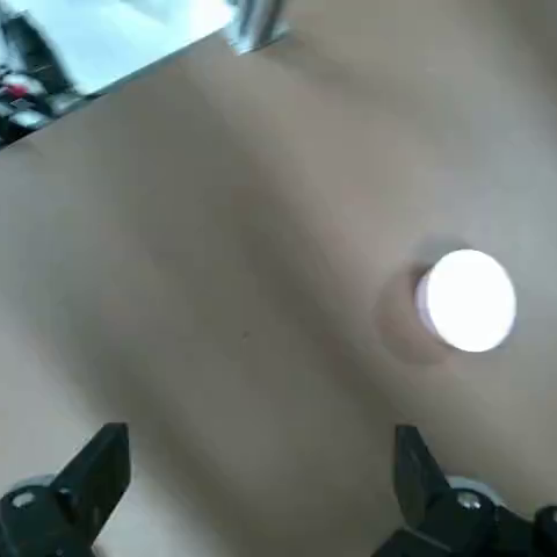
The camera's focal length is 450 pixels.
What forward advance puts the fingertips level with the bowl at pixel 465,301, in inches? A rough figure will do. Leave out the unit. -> 15
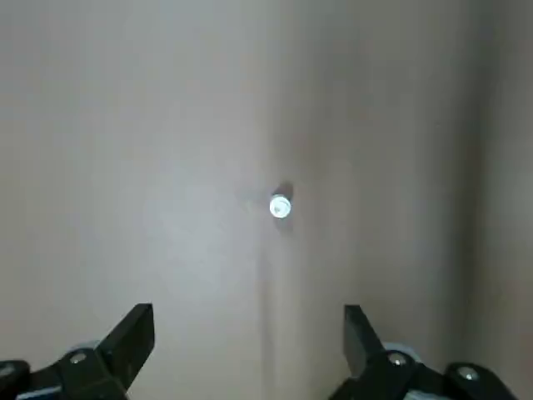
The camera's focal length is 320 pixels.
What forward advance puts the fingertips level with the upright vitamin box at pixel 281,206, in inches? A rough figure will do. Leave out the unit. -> 14
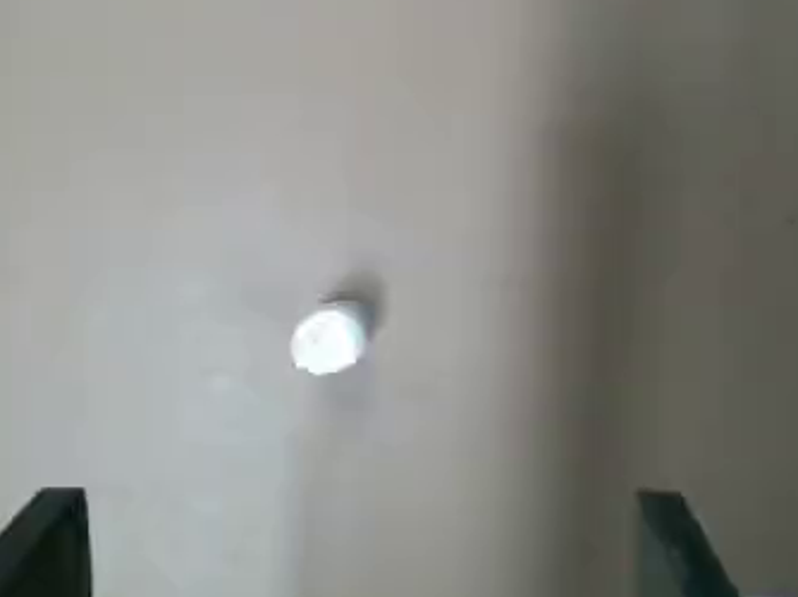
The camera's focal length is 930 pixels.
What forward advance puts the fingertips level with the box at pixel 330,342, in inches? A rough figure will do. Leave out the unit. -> 13
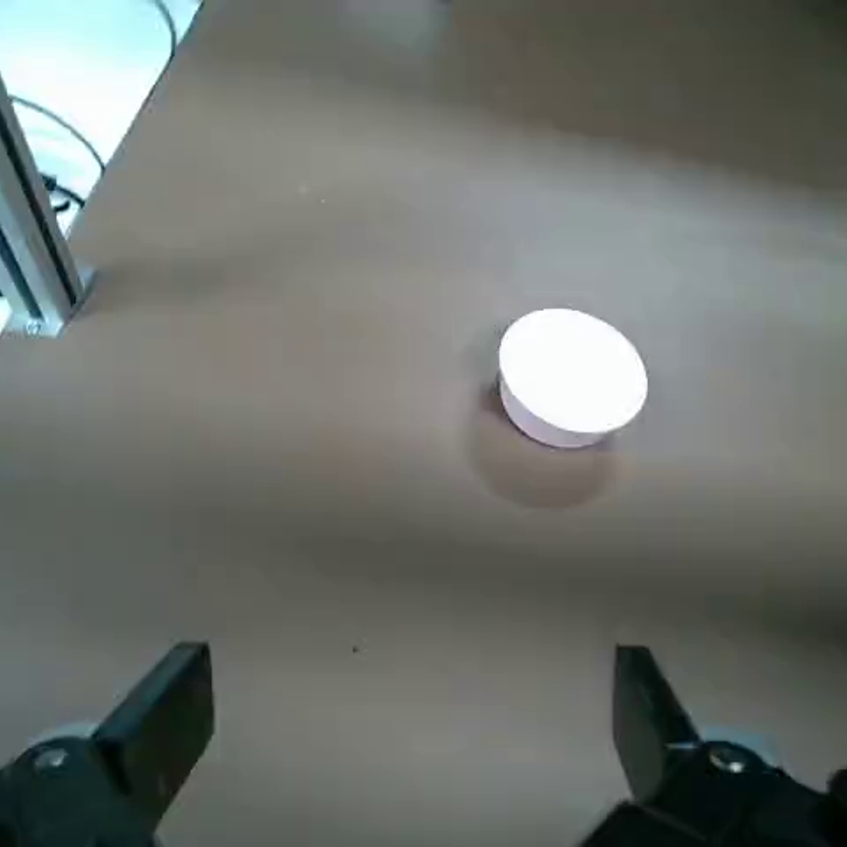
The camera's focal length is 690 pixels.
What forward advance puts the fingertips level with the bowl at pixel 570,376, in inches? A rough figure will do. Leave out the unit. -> 15
